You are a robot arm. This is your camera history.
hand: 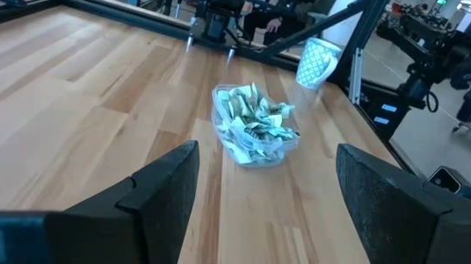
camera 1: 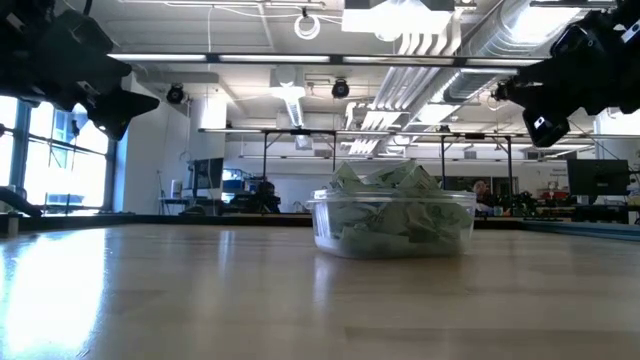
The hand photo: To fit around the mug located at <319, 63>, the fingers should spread 8.0 cm.
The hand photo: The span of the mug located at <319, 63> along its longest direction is 11.3 cm.
